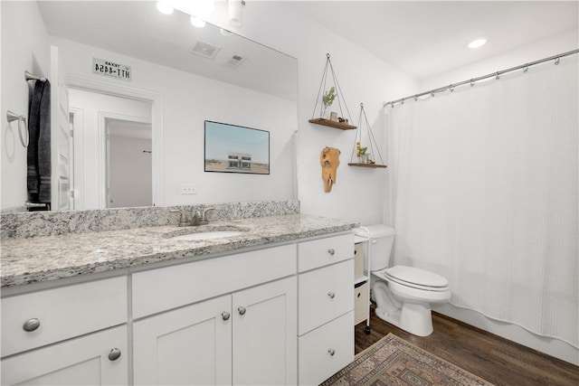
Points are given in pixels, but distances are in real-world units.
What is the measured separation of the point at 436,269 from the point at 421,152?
108 cm

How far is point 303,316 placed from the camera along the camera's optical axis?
3.99ft

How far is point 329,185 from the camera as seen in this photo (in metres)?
2.03

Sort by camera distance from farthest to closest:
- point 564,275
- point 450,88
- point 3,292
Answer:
point 450,88
point 564,275
point 3,292

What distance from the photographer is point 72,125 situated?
1.12 m

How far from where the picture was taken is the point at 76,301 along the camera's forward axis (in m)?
0.67

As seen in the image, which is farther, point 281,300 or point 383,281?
point 383,281

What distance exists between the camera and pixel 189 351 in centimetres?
86

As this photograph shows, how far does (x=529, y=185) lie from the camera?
5.59 ft

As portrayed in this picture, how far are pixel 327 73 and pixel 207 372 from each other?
212cm

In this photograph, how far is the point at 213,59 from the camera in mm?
1493

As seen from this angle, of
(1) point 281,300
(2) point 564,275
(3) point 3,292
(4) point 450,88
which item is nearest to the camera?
(3) point 3,292

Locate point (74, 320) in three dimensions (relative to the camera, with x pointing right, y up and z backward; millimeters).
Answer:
(-593, -352, -667)

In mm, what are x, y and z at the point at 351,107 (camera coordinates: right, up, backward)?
(572, 794, -2232)

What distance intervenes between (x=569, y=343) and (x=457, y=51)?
2.44m

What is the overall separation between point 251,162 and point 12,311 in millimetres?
1250

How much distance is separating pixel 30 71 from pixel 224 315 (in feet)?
4.26

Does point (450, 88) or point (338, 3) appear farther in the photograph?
point (450, 88)

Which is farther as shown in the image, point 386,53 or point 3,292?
point 386,53

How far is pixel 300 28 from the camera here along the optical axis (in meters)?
1.86

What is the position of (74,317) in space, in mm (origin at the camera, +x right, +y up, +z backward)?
(-593, -345, -667)

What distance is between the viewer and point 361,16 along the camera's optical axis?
186 centimetres

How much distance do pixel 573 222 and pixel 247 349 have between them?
212cm
